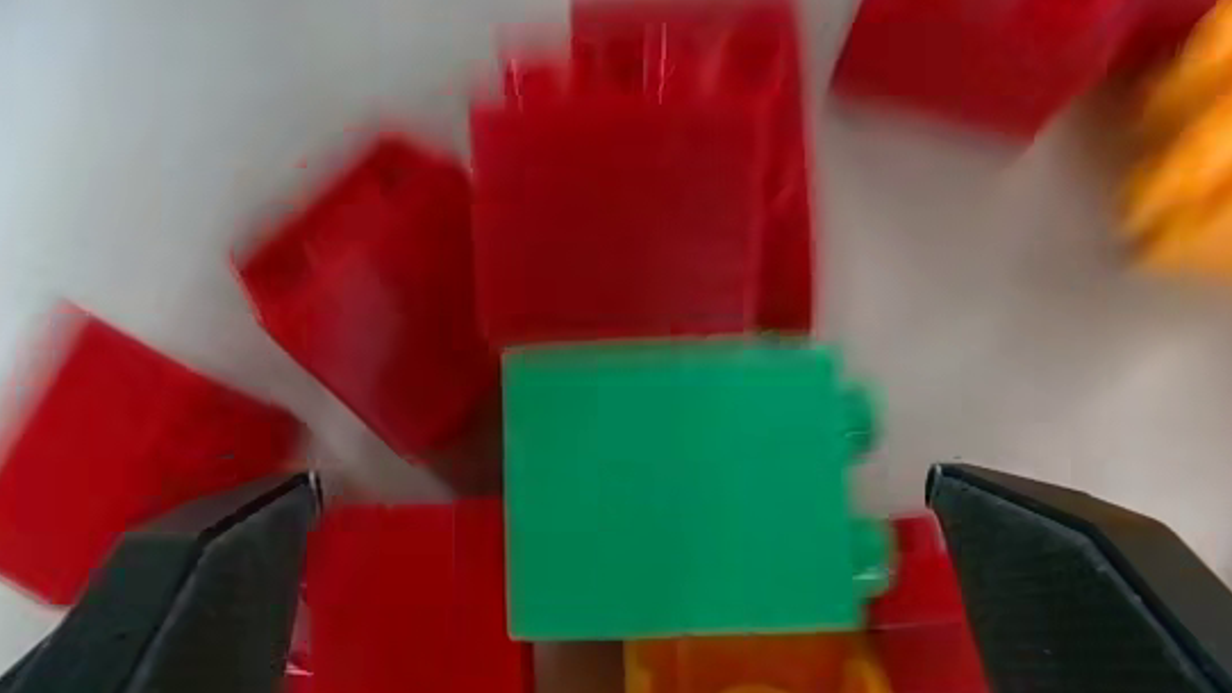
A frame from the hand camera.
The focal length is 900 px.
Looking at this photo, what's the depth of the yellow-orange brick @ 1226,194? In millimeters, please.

105 mm

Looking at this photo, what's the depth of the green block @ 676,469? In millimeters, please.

98 mm

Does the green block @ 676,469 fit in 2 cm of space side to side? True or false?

False

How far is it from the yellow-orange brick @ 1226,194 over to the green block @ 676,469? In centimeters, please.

7.4 cm

